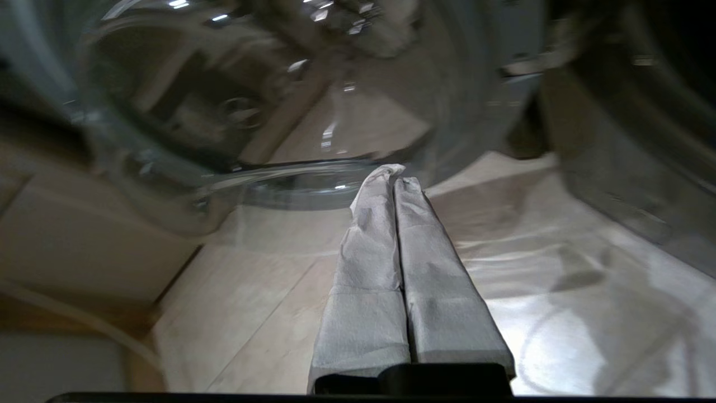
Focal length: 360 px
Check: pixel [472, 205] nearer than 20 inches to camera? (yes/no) No
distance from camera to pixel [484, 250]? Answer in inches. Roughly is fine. 31 inches
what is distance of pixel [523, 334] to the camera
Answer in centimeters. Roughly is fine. 69 centimeters
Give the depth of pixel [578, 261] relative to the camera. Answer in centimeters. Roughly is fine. 68 centimeters
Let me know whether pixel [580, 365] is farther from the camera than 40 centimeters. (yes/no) Yes
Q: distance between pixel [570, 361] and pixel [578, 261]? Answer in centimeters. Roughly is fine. 18 centimeters
